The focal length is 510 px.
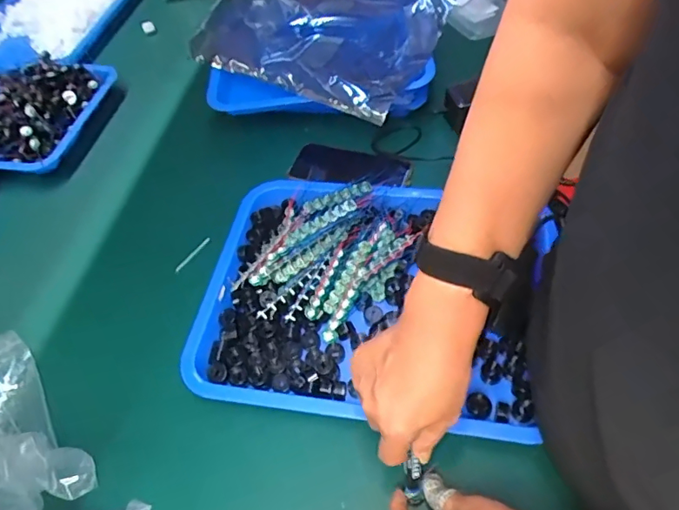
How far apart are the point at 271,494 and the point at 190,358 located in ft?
0.746

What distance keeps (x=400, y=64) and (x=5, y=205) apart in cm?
59.8

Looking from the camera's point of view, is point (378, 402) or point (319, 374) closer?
point (378, 402)

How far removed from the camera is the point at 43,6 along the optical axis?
90.6 centimetres

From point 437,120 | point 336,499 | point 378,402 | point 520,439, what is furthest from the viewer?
point 437,120

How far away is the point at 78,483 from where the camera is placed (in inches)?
13.87

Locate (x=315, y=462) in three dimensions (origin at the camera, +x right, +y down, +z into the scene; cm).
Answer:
(-3.1, 26.5, 64.9)

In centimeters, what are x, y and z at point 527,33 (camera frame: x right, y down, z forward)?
(11.2, -13.2, 30.4)

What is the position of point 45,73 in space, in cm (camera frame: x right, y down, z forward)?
(-44.6, -27.5, 77.2)

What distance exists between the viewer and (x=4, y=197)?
2.360 feet

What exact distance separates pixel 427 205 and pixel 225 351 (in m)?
0.297

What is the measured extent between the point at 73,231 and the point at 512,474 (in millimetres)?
723

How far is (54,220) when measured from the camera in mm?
789

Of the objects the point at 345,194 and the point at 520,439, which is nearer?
the point at 520,439

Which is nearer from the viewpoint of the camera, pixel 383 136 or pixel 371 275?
pixel 371 275

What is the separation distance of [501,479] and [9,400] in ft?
1.662

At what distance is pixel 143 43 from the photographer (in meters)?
0.894

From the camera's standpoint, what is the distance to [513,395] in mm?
504

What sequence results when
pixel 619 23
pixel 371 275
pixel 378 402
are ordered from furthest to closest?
pixel 371 275 → pixel 378 402 → pixel 619 23

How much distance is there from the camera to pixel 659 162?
0.228 m

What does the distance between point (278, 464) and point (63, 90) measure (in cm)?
63.1

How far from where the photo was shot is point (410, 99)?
0.754 m

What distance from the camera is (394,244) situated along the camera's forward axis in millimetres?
599
